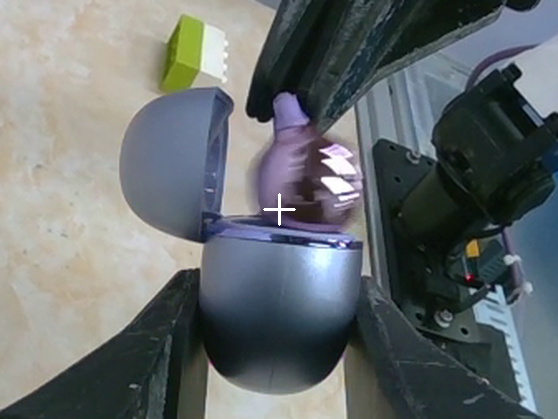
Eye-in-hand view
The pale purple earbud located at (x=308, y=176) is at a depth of 116mm.
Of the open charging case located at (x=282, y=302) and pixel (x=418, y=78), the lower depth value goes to the open charging case located at (x=282, y=302).
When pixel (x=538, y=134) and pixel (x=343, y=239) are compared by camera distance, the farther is pixel (x=538, y=134).
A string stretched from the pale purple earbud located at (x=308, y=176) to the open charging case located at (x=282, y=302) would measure 21mm.
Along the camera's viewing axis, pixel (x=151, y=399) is 86mm out.
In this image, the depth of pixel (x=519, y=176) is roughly 477mm.
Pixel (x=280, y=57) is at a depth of 124mm.
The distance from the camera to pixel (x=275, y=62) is 125mm.
